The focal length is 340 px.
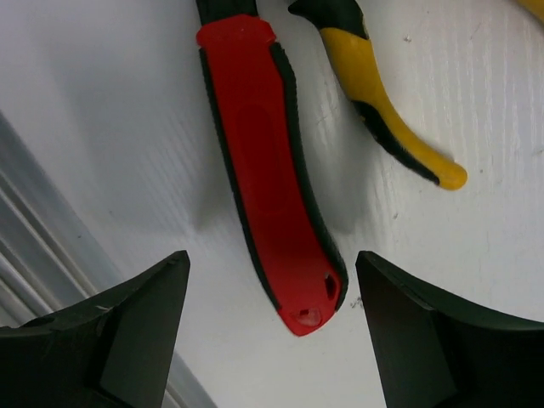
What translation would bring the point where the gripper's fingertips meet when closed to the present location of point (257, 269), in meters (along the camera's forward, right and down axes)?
(0.001, -0.007, 0.005)

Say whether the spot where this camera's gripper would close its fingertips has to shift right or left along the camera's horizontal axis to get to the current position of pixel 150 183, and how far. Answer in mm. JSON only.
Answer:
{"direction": "left", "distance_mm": 54}

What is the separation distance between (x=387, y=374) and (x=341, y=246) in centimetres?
6.5

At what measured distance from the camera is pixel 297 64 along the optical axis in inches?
4.91

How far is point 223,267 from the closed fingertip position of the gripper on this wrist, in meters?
0.034

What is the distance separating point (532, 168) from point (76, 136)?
0.642ft

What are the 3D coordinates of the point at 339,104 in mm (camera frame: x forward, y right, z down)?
(132, 25, -40)

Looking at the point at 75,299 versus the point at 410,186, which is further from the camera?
the point at 75,299

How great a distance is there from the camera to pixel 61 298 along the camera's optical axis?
0.609 feet

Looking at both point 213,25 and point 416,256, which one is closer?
point 213,25

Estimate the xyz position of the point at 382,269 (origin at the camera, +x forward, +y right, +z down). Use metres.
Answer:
(0.117, 0.037, 0.022)

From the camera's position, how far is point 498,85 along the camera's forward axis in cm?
12.8

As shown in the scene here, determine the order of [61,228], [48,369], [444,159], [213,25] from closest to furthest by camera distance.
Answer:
[48,369], [213,25], [444,159], [61,228]

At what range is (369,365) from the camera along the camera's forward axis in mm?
205

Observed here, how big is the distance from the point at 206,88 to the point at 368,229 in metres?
0.096

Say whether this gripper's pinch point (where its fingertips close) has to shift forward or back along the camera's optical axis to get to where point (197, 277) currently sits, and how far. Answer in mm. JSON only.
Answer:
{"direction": "forward", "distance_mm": 25}

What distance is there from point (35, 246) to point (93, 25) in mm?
115

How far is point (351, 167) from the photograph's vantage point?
0.144 m

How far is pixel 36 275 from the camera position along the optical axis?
178 millimetres

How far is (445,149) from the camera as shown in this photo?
140 millimetres

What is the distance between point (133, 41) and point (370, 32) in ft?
0.284

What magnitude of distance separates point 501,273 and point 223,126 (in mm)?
157

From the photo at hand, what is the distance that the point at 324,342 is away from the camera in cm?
19.6

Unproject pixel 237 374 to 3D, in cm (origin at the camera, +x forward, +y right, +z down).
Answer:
(21.0, -2.4, 10.6)

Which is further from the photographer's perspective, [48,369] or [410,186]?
[410,186]

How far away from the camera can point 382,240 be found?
162mm

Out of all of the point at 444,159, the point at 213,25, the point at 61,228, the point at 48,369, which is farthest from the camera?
the point at 61,228
